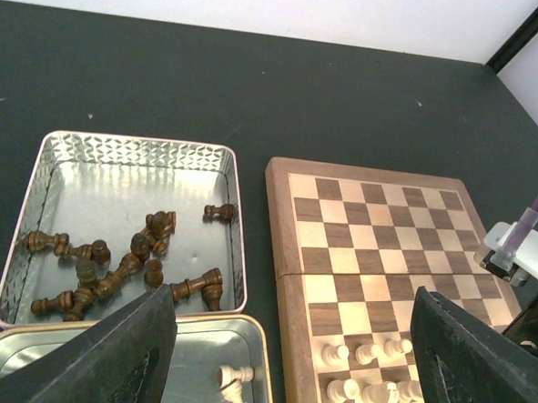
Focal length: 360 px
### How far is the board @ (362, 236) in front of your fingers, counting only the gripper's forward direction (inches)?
10.3 in

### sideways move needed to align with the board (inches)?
right by 2.9 in

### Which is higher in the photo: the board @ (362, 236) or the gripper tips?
the board @ (362, 236)

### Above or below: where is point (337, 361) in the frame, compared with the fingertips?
below

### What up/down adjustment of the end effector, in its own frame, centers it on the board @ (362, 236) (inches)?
down by 5.9 in

